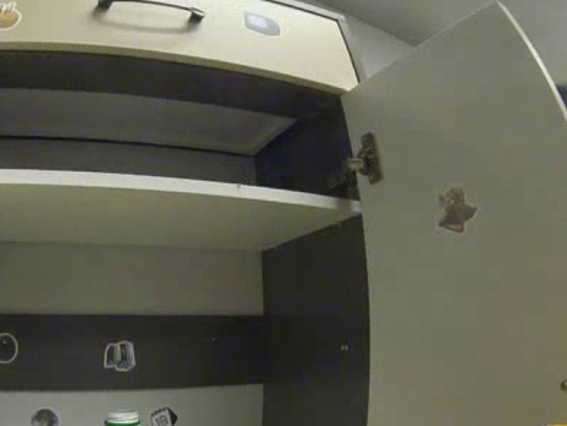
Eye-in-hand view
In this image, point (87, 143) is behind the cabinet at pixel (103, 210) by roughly 0.186 meters.
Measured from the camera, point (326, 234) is 0.587 meters away.
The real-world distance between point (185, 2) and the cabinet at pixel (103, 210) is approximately 0.296 meters.
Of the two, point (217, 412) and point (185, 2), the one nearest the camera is point (185, 2).
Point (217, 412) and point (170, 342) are 0.141 meters apart.
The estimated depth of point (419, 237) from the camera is 0.435 meters.
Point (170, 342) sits 0.621 meters from the camera.
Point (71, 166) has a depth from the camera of 0.632 meters.
